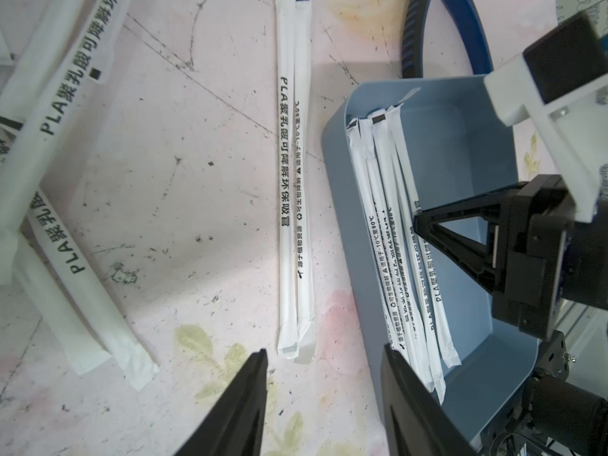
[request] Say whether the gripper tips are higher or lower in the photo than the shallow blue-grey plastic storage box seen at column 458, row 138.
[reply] lower
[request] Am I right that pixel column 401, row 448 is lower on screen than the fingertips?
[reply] yes
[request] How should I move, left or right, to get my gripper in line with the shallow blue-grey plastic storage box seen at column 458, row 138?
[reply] right
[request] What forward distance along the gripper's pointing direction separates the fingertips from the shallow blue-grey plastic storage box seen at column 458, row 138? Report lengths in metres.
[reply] 0.203 m
